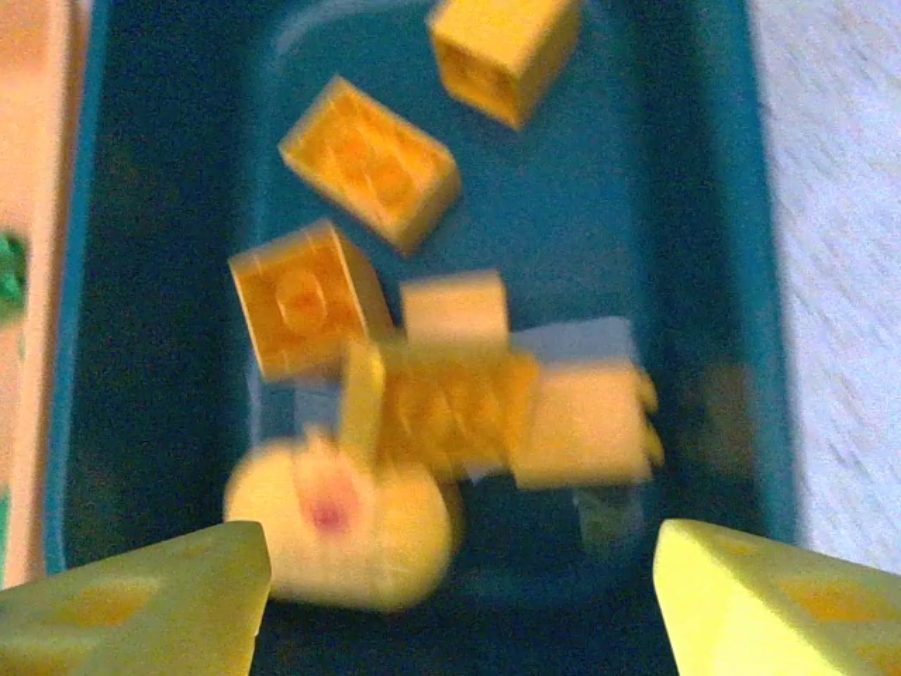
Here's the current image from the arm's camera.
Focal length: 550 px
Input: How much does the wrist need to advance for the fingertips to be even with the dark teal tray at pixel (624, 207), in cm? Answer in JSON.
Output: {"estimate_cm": 11.4}
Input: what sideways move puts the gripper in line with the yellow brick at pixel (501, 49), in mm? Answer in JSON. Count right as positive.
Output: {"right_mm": 13}
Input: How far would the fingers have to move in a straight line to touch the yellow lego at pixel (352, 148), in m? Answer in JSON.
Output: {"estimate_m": 0.130}
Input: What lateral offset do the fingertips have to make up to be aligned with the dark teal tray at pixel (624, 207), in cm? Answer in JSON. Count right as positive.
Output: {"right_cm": 5.4}
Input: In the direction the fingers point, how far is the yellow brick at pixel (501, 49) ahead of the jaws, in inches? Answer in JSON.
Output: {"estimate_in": 4.6}
